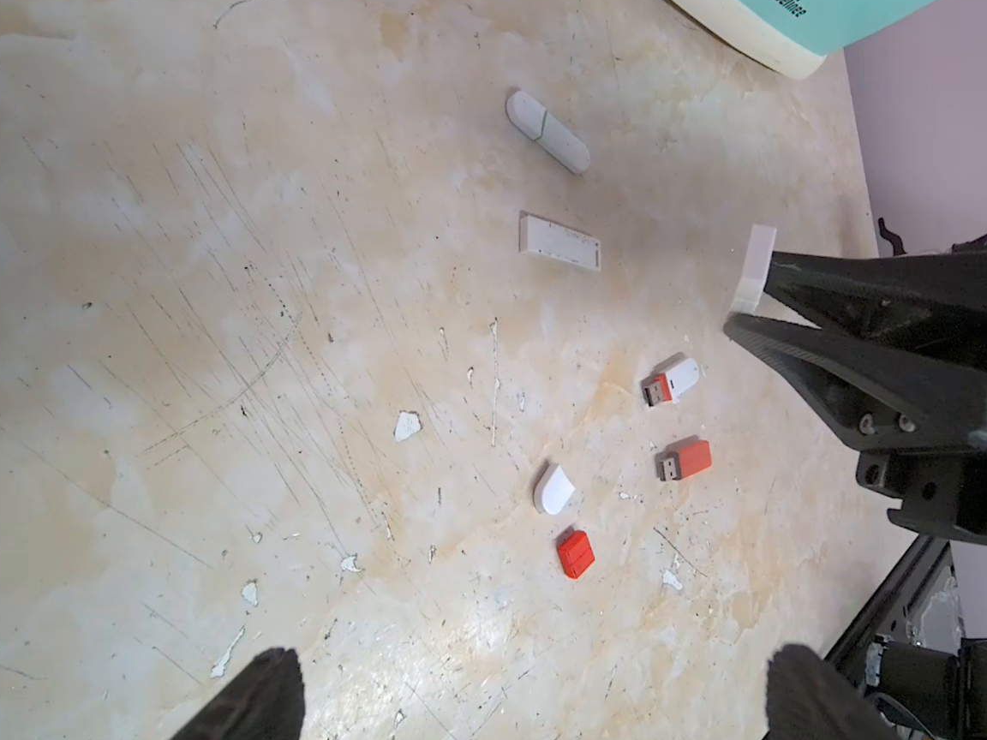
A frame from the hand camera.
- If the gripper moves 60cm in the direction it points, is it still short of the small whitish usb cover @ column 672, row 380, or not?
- no
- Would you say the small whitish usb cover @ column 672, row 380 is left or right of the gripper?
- right
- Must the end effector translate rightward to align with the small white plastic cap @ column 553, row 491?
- yes
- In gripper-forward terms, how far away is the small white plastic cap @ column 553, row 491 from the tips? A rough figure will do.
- approx. 17cm
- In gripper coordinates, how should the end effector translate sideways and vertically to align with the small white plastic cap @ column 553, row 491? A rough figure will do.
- right 1cm and down 10cm
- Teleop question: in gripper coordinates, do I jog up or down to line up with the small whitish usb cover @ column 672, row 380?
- down
